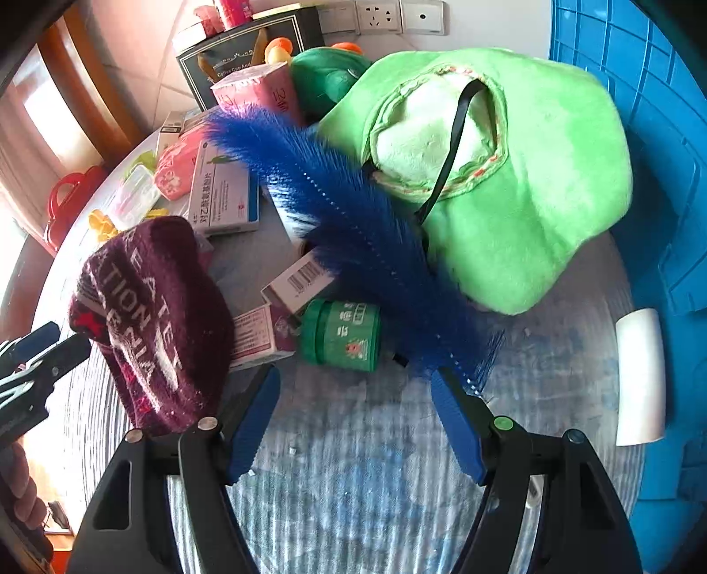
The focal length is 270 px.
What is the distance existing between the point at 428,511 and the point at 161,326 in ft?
0.66

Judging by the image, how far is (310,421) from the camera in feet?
0.53

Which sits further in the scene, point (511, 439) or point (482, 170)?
point (482, 170)

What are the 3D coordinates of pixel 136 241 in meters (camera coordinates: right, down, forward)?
(-0.142, -0.037, 0.134)

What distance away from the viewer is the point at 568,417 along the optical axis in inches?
5.19

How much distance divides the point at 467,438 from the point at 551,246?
98 millimetres

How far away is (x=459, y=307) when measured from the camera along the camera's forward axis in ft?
0.48

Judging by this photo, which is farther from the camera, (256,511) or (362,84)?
(362,84)

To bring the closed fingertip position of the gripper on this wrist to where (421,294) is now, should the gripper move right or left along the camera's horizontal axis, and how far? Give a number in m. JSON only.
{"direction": "right", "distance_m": 0.038}

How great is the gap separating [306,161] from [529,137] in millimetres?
142

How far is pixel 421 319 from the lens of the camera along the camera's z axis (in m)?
0.15

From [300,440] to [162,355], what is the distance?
10.4 cm

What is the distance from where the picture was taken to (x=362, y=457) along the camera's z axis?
0.15m

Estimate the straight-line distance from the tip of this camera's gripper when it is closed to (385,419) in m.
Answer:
0.05

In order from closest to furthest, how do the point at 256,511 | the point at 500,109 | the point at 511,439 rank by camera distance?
the point at 511,439 → the point at 500,109 → the point at 256,511

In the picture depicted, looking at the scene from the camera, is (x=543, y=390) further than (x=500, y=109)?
Yes

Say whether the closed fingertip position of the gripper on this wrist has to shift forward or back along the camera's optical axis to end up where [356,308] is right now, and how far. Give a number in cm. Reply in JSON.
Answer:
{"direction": "forward", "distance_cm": 2.1}

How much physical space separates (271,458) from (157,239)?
0.16 metres

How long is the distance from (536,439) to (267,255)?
225 mm

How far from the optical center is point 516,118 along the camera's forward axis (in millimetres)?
90

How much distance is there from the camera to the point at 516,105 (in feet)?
0.28

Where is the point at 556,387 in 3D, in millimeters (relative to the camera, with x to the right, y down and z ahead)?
(143, 62, 143)

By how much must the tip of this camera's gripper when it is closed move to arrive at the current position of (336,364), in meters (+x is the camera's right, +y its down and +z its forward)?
(-0.010, 0.000, 0.019)

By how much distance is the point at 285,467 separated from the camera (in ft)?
0.49

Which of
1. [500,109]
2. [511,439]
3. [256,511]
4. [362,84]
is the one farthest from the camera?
[362,84]

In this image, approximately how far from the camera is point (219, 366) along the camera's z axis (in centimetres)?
13.8

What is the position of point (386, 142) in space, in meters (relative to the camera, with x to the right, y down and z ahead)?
(0.021, -0.097, 0.148)
